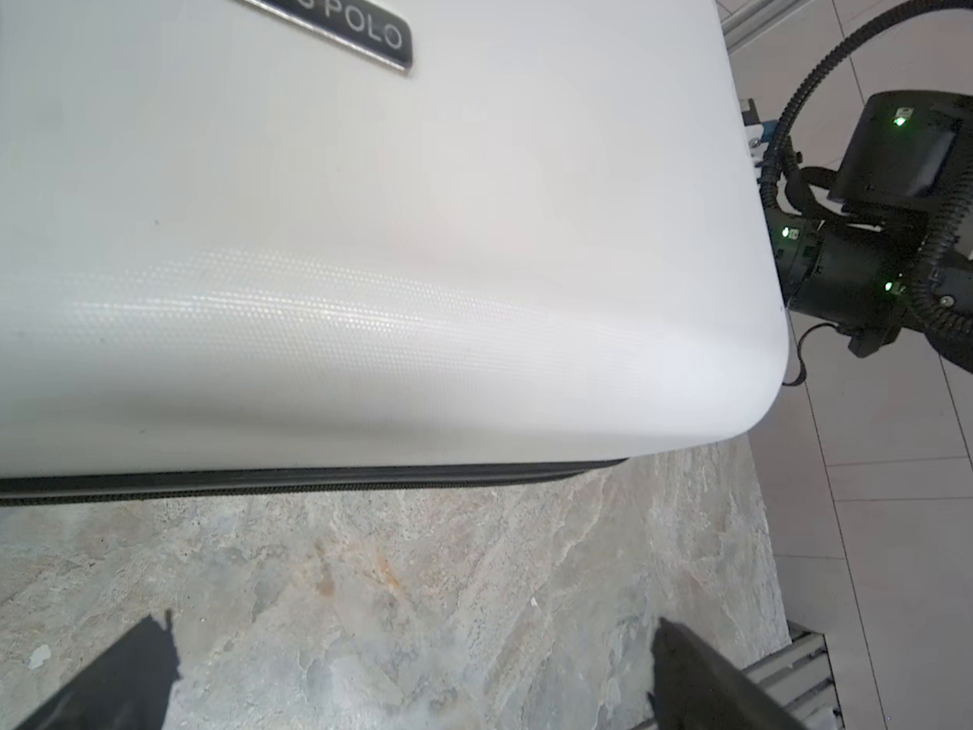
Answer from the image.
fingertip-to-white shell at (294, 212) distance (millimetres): 81
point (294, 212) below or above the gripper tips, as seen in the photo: above
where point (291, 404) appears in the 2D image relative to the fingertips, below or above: above
